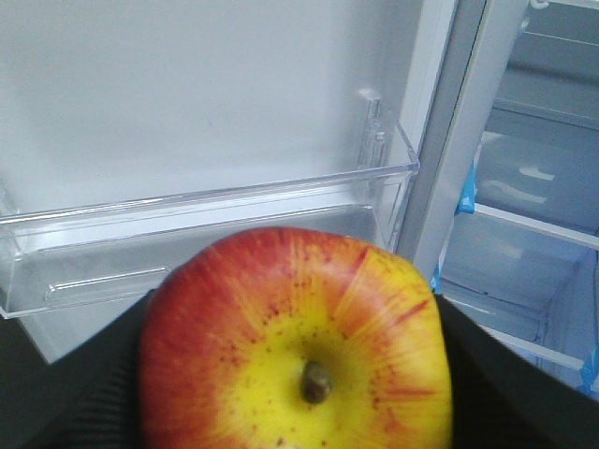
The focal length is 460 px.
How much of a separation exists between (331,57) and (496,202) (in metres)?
0.81

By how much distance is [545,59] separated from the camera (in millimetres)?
828

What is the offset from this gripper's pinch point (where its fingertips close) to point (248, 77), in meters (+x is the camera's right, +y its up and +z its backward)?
(-0.036, 0.120, -0.203)

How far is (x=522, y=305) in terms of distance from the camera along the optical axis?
1.15 meters

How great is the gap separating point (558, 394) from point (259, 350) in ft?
0.16

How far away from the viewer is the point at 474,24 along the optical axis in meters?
0.32

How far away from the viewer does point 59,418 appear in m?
0.07

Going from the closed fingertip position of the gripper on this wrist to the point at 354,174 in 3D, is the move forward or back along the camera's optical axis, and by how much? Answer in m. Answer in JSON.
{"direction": "forward", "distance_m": 0.169}

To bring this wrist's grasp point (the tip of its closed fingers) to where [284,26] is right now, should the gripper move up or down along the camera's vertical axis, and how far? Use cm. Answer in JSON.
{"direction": "up", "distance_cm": 14.8}

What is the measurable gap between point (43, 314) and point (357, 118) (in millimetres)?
296

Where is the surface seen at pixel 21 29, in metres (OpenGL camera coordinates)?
(-0.159, 0.101, -0.269)

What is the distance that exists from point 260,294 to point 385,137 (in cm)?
28.2

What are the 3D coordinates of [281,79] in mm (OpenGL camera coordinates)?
(-13, 91, -330)

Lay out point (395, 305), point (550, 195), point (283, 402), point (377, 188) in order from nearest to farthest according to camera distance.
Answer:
point (283, 402) → point (395, 305) → point (377, 188) → point (550, 195)

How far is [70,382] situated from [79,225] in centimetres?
30.2

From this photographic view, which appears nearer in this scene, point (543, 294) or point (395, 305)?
point (395, 305)

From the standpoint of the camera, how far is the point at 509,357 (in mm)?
86

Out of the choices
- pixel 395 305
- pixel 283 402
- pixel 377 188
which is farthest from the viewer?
pixel 377 188

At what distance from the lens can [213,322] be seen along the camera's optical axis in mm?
86

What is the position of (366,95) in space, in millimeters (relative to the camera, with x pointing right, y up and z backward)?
(50, 84, -353)

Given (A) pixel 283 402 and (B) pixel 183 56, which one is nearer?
(A) pixel 283 402

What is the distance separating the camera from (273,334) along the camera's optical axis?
0.09 meters

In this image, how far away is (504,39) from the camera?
332 millimetres

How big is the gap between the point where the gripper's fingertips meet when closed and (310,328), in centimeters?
3.4

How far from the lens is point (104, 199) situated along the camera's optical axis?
0.35 m

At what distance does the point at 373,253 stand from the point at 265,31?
24.7 centimetres

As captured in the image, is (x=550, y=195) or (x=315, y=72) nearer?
(x=315, y=72)
